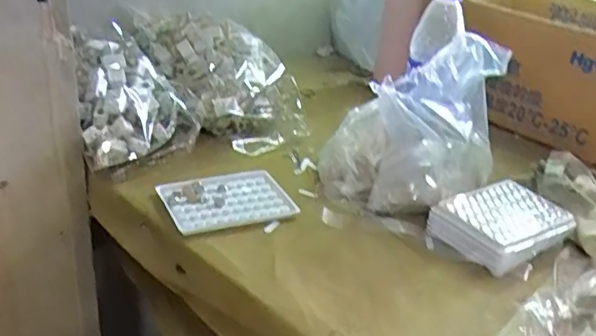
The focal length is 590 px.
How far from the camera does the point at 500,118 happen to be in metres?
0.960

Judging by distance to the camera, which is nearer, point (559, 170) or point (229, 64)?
point (559, 170)

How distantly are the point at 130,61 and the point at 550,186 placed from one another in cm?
55.9

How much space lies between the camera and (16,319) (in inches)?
25.69

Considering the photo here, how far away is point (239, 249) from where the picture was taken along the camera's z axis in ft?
1.880

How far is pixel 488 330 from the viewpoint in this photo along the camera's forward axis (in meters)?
0.505

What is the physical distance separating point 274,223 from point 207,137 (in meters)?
0.212

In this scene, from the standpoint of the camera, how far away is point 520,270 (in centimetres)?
58.6

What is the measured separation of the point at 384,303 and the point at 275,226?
0.152 meters

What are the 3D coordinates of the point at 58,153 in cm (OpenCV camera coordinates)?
(-25.4, -1.6, 62.8)

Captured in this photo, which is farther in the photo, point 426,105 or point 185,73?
point 185,73

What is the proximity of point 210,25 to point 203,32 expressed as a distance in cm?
1.8

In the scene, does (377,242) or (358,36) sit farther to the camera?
(358,36)

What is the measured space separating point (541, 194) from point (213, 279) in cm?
39.6

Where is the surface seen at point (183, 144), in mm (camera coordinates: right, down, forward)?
(-142, -29, 737)

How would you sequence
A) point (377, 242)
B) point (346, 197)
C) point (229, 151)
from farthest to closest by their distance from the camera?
1. point (229, 151)
2. point (346, 197)
3. point (377, 242)

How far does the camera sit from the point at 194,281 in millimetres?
551

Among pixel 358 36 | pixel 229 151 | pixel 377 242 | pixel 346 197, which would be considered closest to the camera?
pixel 377 242

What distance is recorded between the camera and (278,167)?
0.770 m

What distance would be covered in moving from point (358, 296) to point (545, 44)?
52.9 centimetres

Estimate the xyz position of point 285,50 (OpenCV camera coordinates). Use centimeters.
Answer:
(-2.6, -25.3, 128.2)

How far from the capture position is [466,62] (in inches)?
27.70

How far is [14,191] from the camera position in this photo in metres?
0.603
